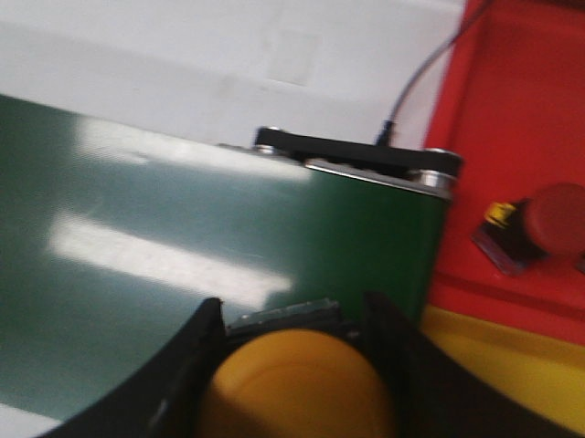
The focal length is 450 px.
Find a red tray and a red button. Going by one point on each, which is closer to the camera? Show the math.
Red tray: at (510, 111), depth ~ 31.4 cm
Red button: at (555, 210), depth ~ 22.2 cm
Depths: 22.2 < 31.4
Closer to the camera: red button
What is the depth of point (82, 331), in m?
0.224
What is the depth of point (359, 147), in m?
0.250
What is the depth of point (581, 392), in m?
0.274
